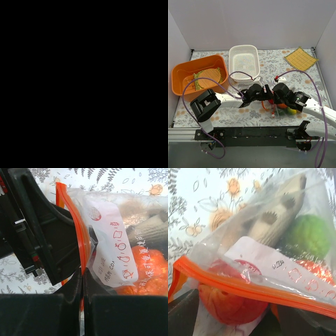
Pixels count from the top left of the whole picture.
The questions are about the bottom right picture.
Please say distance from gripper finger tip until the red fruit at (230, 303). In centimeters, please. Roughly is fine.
1
